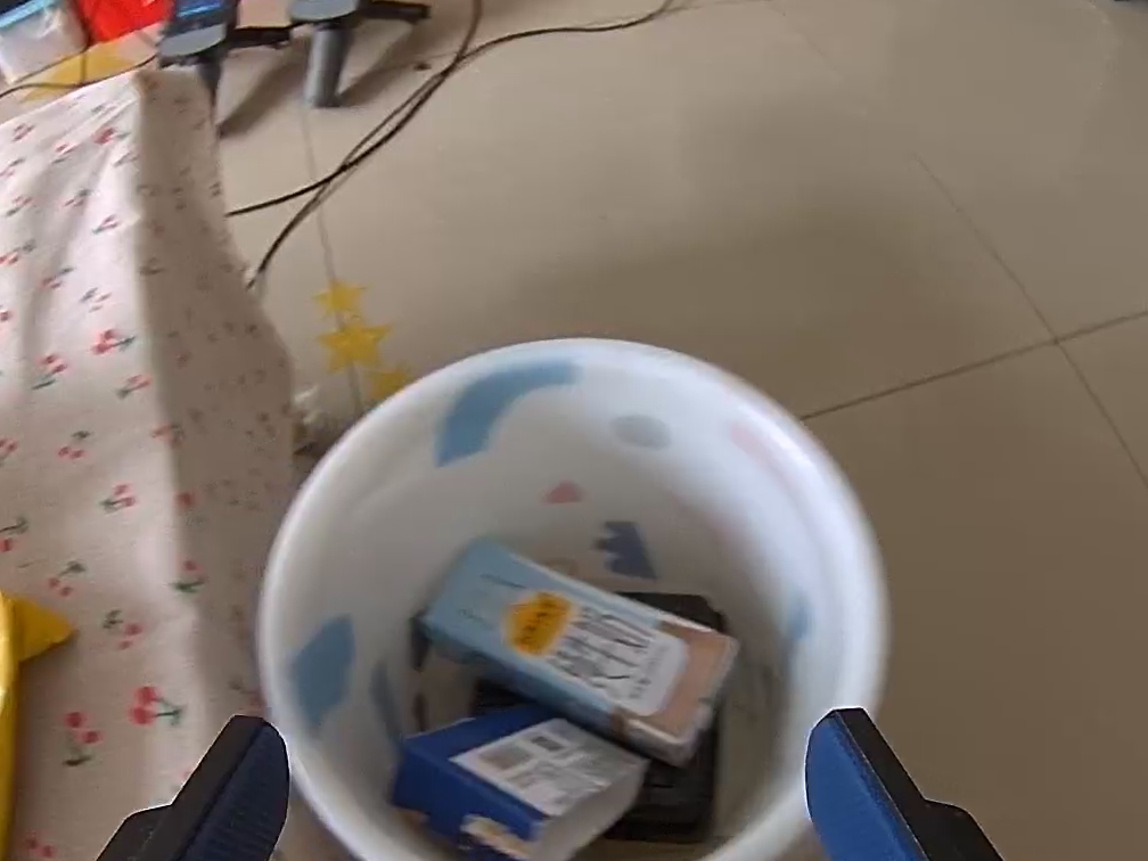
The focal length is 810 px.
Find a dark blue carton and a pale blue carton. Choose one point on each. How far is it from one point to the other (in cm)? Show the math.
Dark blue carton: at (510, 779), depth ≈ 25.1 cm
Pale blue carton: at (584, 648), depth ≈ 31.2 cm
Difference in the image plane ≈ 4.2 cm
Depth difference = 31.2 - 25.1 = 6.1 cm
Total distance = sqrt(difference in the image plane^2 + depth difference^2) = sqrt(4.2^2 + 6.1^2) = 7.4 cm
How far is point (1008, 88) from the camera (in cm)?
82.7
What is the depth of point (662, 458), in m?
0.308
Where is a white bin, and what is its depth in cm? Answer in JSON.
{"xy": [322, 546], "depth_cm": 25.8}
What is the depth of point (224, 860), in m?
0.084
